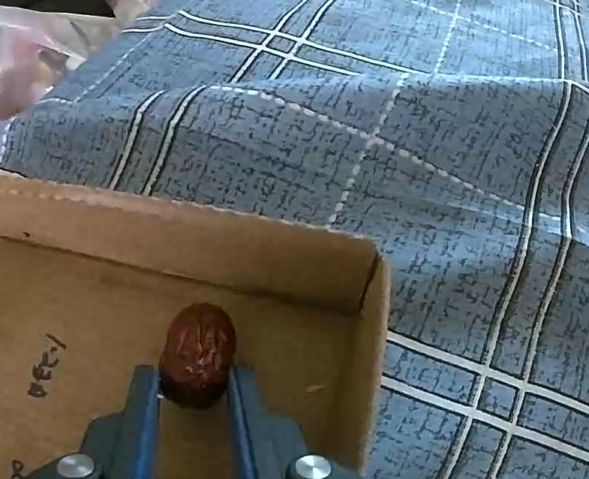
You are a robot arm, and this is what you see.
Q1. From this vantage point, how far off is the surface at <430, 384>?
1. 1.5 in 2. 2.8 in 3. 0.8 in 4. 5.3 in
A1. 4.

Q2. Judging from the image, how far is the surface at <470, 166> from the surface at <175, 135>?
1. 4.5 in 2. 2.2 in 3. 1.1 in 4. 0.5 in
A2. 1.

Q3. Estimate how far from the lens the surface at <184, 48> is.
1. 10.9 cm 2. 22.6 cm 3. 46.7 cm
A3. 2.

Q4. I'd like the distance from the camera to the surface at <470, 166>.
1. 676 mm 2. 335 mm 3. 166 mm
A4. 3.

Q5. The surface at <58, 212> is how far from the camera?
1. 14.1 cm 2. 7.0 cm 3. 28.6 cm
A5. 1.

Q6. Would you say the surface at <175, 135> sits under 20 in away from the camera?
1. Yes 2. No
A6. 1.

